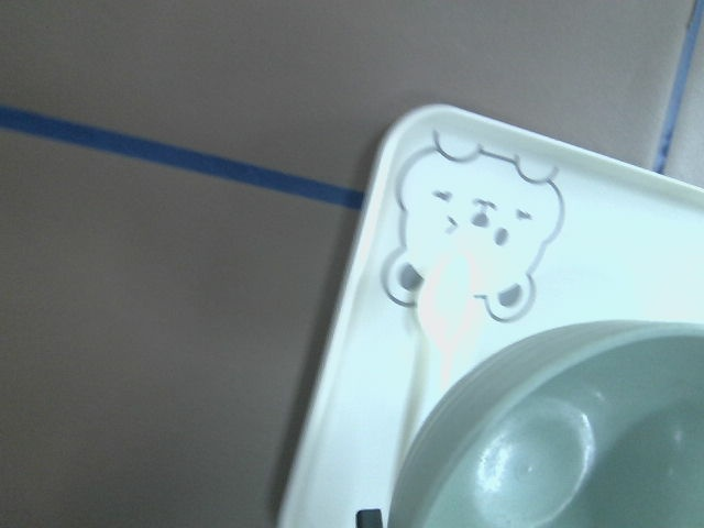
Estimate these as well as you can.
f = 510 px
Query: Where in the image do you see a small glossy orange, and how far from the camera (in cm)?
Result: I can't see the small glossy orange here.
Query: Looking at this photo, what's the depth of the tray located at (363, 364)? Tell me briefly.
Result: 28.0 centimetres or so.
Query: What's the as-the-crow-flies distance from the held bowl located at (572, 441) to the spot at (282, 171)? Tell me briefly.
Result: 17.3 centimetres
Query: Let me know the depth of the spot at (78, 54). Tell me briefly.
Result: 22.2 centimetres, roughly.
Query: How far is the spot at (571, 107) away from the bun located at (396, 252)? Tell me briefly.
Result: I can't find the bun in this picture.
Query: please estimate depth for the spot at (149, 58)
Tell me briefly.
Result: Around 23.0 centimetres.
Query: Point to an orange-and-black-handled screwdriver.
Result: This image doesn't seem to have an orange-and-black-handled screwdriver in it.
